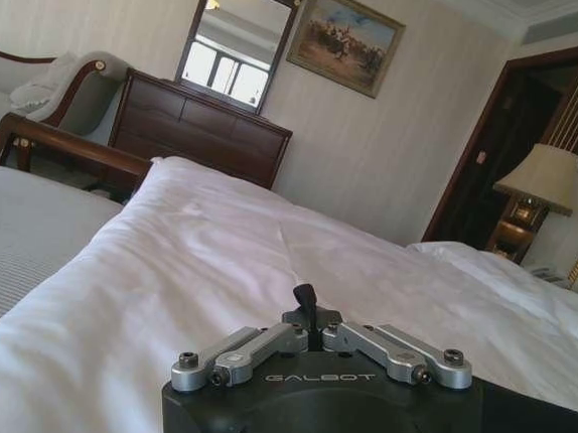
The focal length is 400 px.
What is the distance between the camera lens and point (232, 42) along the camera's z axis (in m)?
3.02

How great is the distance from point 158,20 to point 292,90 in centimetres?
111.6

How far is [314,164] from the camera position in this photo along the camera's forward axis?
3379 mm

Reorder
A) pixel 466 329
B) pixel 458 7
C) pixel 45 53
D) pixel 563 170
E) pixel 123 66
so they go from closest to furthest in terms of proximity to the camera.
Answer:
pixel 466 329, pixel 563 170, pixel 123 66, pixel 45 53, pixel 458 7

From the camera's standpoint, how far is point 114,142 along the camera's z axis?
104.96 inches

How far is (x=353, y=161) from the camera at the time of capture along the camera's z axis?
11.218 ft

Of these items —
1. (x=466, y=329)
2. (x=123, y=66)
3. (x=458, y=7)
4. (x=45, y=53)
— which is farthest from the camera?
(x=458, y=7)

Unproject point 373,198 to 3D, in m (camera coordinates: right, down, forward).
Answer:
(0.743, -0.154, 3.524)

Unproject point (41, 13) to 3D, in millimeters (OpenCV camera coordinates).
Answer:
(-1767, -1451, 2848)

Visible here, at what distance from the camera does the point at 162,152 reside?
273.2 cm

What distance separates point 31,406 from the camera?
24.0 centimetres

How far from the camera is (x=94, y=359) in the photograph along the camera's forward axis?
0.987 ft

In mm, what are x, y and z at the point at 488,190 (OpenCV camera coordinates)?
(1723, -221, 3427)

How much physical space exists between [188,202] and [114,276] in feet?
1.43

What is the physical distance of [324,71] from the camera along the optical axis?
320.1 cm

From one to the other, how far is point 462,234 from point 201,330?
3.51 m

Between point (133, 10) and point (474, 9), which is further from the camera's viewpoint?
point (474, 9)

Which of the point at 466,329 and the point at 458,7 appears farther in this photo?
the point at 458,7

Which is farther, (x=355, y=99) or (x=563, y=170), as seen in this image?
(x=355, y=99)

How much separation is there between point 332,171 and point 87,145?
7.835 ft

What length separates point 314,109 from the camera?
327.0 centimetres

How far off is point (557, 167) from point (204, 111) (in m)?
2.14

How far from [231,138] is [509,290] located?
202.6 cm
